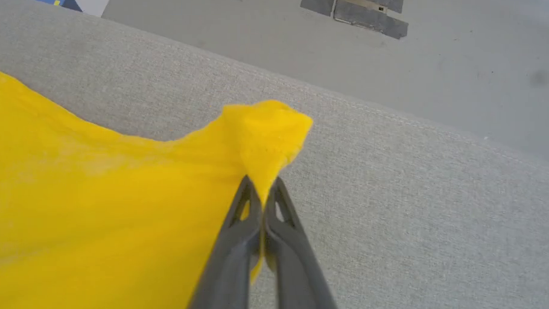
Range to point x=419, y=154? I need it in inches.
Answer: 11 inches
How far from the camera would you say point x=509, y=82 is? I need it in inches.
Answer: 30 inches
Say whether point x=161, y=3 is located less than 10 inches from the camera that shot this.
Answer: no
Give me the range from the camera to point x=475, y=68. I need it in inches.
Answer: 30 inches
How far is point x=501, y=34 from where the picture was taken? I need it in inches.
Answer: 31 inches
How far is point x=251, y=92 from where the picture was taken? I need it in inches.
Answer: 10 inches
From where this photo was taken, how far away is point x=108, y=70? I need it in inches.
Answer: 9 inches
